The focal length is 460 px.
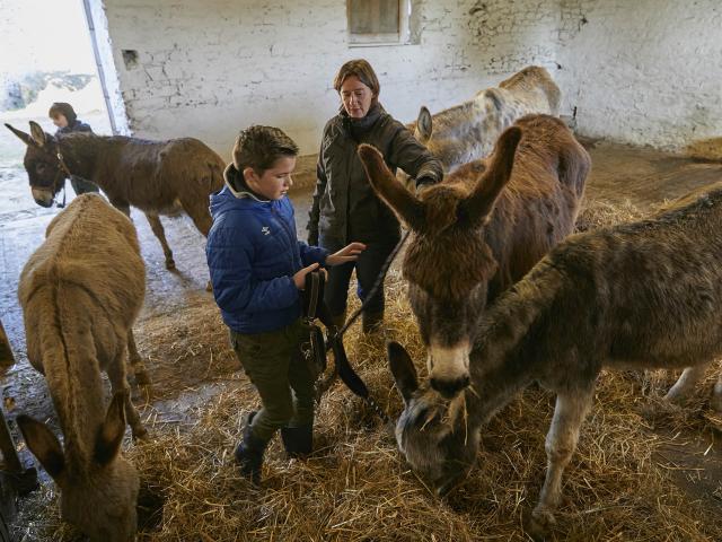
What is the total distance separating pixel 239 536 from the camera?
2.31m

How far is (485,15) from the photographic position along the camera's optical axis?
9.50m

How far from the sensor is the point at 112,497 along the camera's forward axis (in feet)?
6.82

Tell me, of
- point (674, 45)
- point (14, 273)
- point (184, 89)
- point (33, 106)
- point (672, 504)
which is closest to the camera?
point (672, 504)

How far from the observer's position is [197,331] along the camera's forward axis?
4.34 m

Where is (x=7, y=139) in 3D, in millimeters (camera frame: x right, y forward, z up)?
(-9269, 11938, 3445)

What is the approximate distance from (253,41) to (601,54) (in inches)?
309

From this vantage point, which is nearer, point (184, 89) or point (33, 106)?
point (184, 89)

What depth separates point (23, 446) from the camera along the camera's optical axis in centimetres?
309

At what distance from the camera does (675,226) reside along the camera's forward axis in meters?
2.53

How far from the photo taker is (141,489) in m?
2.59

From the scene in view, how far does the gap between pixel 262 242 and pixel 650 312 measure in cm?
198

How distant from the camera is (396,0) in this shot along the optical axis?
8.51 m

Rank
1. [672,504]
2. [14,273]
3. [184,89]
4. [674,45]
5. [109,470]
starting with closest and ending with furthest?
[109,470] → [672,504] → [14,273] → [184,89] → [674,45]

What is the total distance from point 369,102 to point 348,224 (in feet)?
2.63

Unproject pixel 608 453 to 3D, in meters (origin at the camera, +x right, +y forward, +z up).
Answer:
(1.52, 2.80, -1.12)

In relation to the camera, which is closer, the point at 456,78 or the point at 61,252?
the point at 61,252

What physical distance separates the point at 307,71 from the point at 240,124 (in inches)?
59.6

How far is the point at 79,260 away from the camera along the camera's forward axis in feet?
9.69

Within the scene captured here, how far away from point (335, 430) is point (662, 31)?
1053 centimetres

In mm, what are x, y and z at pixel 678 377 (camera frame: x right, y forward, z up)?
(2450, 3514, -822)

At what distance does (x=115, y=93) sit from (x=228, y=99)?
65.2 inches
